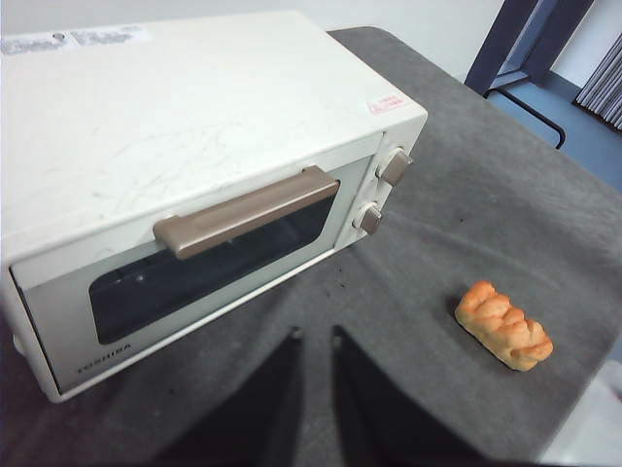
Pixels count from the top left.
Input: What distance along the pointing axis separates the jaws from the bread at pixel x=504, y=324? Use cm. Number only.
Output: 31.2
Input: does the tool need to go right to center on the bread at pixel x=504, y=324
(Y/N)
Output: Y
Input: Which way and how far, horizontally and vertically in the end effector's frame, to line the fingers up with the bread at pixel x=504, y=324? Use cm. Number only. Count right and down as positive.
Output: [20.2, 19.0]
